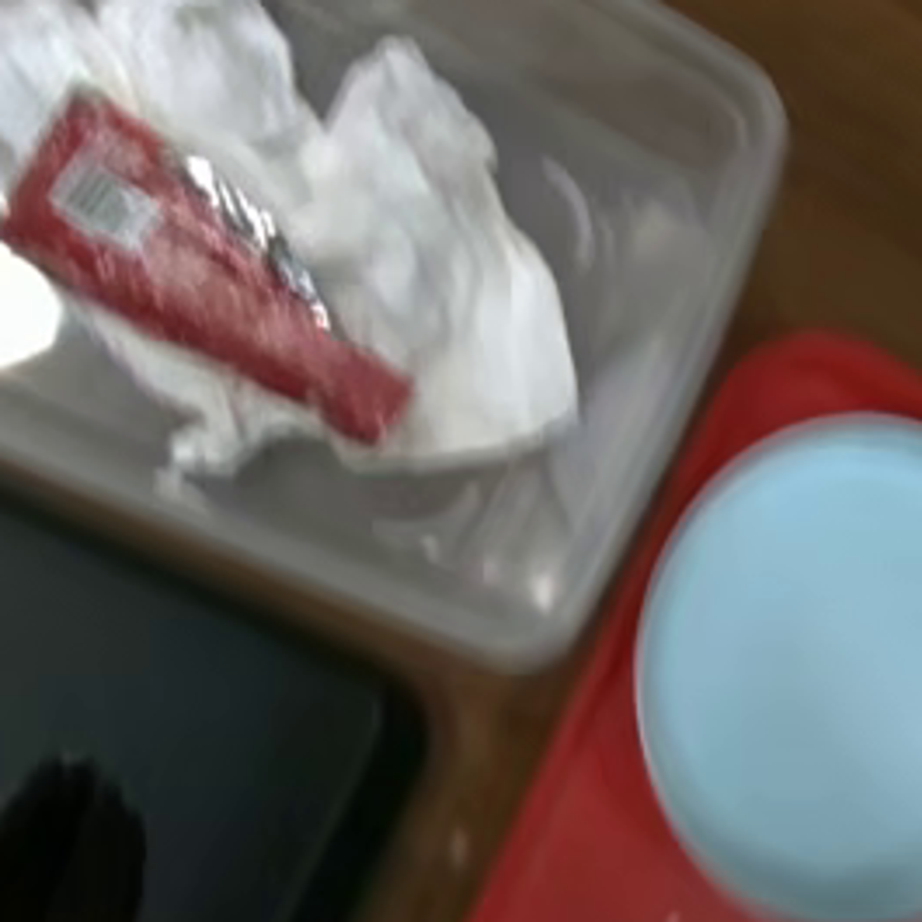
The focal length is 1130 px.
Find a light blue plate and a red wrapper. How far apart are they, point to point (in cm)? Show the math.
Light blue plate: at (861, 641), depth ≈ 43.5 cm
Red wrapper: at (113, 224), depth ≈ 33.5 cm
Difference in the image plane ≈ 28.5 cm
Depth difference = 43.5 − 33.5 = 10.0 cm
Total distance = √(difference in the image plane² + depth difference²) = √(28.5² + 10.0²) = 30.2 cm
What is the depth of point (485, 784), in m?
0.392
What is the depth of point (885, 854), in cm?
42.7
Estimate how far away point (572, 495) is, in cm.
40.3
